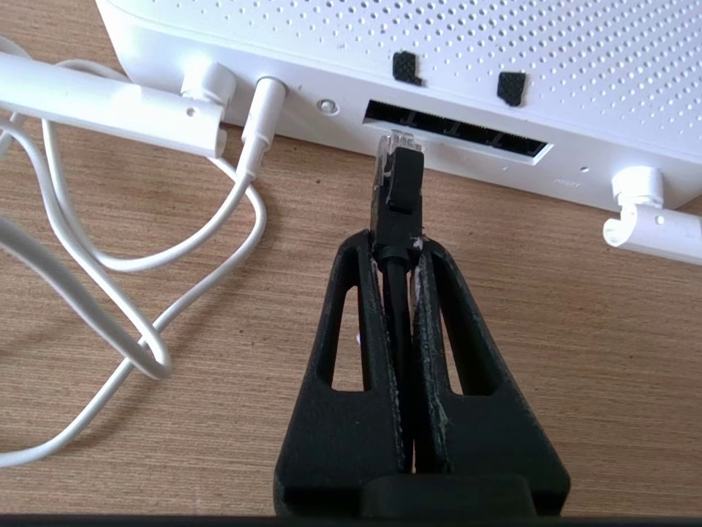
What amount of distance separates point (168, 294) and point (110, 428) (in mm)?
36

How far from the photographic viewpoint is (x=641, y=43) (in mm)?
139

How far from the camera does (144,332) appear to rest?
10.8 centimetres

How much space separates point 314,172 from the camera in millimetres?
146

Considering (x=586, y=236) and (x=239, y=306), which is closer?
(x=239, y=306)

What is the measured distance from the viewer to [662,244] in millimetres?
130

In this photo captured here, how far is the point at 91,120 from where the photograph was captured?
0.114 meters

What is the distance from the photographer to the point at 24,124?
0.439 feet

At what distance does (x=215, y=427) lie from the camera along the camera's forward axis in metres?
0.117

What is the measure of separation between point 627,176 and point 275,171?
0.104 meters

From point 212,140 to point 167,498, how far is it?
87 mm

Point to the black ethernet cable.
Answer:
(398, 190)

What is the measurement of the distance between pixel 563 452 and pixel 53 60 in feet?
0.616

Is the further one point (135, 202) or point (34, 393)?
point (135, 202)

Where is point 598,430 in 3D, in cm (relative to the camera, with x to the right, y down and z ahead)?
(7.0, 4.7, 13.2)

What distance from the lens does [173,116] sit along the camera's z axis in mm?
116

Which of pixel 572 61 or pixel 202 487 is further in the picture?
pixel 572 61

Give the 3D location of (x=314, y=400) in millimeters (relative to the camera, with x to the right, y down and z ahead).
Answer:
(-6, 22, 77)
